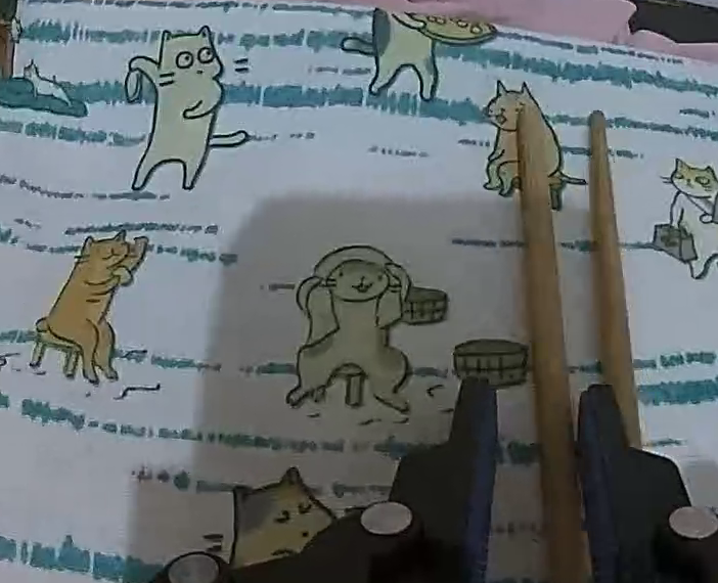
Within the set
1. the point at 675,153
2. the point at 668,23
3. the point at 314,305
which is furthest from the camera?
the point at 668,23

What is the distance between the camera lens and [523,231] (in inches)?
6.00

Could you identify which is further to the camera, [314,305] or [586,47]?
[586,47]

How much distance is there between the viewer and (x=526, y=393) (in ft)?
0.42

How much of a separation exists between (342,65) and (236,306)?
0.252 ft

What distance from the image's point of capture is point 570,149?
16.7 cm

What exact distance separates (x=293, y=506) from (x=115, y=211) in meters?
0.09

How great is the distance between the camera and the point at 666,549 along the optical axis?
69 mm

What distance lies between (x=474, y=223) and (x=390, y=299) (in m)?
0.03

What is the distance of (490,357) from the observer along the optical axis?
133 millimetres

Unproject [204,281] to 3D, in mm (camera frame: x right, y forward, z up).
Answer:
(-37, 147, 2)

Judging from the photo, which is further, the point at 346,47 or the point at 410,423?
the point at 346,47

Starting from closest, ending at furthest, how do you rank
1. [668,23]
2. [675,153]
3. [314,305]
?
[314,305]
[675,153]
[668,23]

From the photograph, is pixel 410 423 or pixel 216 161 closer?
pixel 410 423

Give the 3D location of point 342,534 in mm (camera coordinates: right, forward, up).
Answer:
(-4, 81, -32)

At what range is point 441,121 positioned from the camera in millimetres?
170

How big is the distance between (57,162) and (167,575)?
0.451ft

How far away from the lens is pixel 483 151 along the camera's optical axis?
16.6 centimetres

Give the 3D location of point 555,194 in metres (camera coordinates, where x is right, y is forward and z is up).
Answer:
(0.052, 0.159, 0.026)

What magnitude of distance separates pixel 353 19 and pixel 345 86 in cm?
2.0

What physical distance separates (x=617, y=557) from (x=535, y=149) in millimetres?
122

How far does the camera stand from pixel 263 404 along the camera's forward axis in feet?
0.43

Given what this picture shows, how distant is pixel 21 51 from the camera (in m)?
0.17
